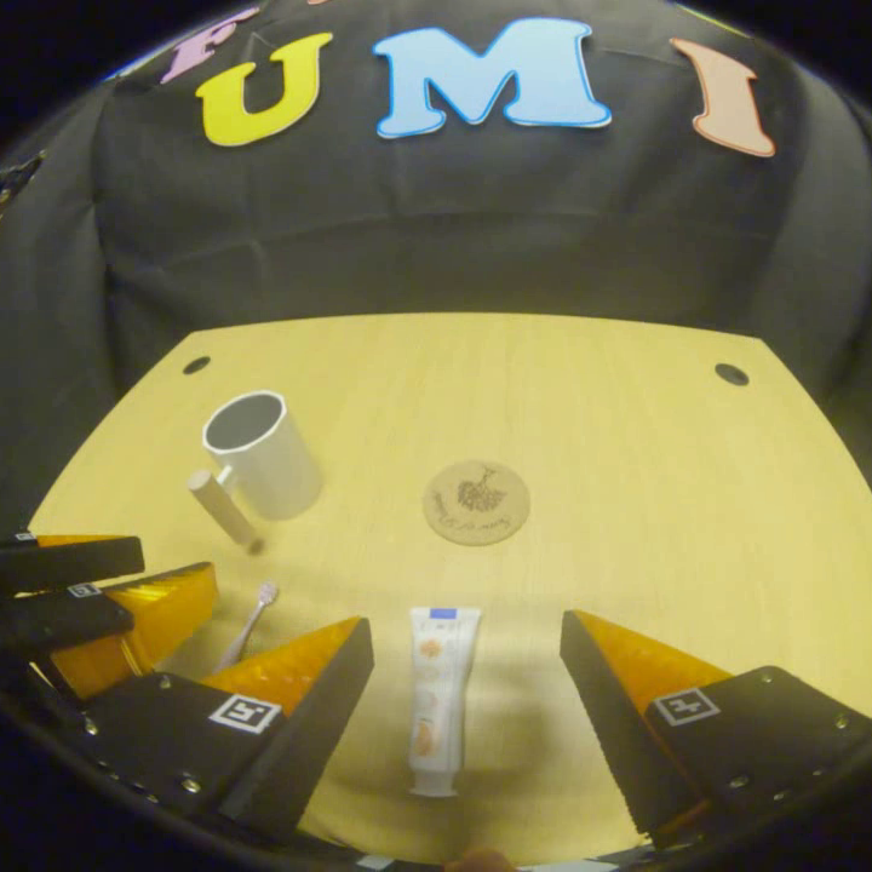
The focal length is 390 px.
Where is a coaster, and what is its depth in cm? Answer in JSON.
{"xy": [477, 492], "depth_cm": 32.9}
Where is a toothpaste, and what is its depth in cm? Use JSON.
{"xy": [440, 625], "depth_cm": 23.3}
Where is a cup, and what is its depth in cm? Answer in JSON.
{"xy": [240, 434], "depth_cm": 30.6}
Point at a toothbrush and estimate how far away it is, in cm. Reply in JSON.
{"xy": [267, 589], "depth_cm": 25.6}
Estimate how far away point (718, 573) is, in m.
0.250
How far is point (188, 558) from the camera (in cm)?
28.0
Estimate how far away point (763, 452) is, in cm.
34.1
